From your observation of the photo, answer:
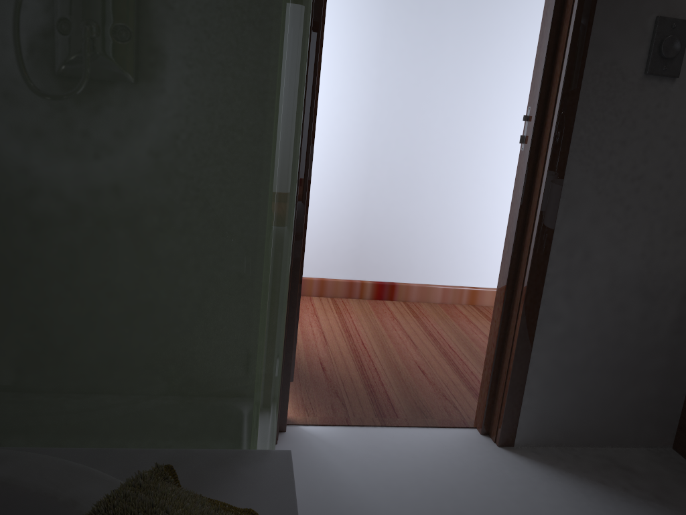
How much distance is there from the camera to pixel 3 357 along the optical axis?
3.15 ft

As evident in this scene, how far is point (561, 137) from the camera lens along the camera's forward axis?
179 centimetres

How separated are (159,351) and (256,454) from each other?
247 mm

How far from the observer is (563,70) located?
5.74ft

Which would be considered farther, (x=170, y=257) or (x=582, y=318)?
(x=582, y=318)

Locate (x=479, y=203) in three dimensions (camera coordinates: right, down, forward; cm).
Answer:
(80, -32, 347)

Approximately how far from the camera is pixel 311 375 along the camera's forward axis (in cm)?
241

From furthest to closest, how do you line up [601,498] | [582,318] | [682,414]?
[682,414], [582,318], [601,498]

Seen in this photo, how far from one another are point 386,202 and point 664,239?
66.4 inches

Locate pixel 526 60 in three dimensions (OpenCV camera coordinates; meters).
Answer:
(1.02, -1.10, 3.31)

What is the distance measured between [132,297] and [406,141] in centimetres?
256

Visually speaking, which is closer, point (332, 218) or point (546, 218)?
point (546, 218)

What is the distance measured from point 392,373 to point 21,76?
1.93 meters

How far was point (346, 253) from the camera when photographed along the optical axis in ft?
11.3

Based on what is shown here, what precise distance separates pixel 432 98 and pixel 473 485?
7.11ft

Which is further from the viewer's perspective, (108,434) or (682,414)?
(682,414)

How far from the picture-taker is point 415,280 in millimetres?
3533

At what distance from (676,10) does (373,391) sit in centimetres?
162

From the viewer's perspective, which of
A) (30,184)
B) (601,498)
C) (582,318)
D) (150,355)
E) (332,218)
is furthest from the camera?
(332,218)

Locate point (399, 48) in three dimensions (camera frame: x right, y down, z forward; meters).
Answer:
(0.30, -1.12, 3.19)

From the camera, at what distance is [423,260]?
11.5 feet

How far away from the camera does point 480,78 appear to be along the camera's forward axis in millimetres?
3296

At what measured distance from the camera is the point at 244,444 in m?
1.06
